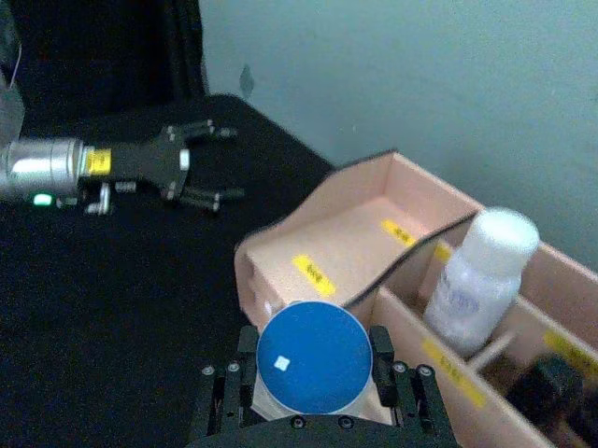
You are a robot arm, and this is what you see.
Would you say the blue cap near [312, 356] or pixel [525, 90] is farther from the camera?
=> Pixel [525, 90]
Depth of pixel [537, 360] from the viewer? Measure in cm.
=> 22.1 cm
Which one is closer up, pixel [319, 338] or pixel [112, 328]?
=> Pixel [319, 338]
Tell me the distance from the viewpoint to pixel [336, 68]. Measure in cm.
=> 53.9 cm
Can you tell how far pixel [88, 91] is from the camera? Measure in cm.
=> 79.6 cm
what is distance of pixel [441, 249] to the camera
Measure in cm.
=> 29.4 cm
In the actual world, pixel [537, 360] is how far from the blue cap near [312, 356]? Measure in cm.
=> 15.9 cm
